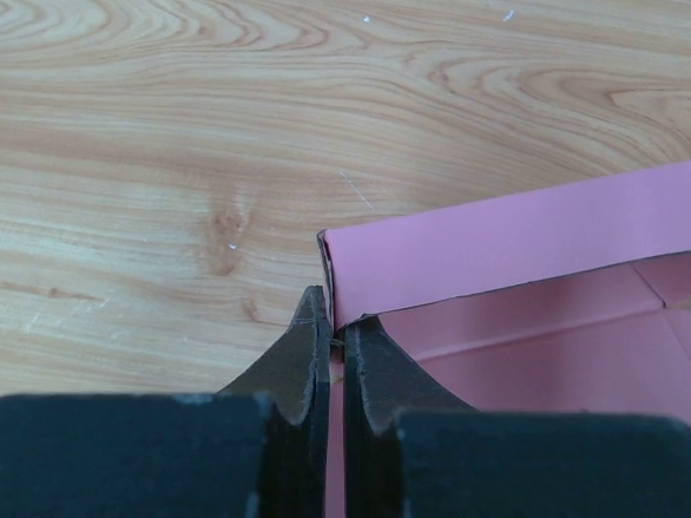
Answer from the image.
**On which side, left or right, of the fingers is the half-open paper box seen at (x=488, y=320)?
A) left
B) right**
B) right

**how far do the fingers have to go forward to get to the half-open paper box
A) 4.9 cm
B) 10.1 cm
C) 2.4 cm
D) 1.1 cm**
D) 1.1 cm

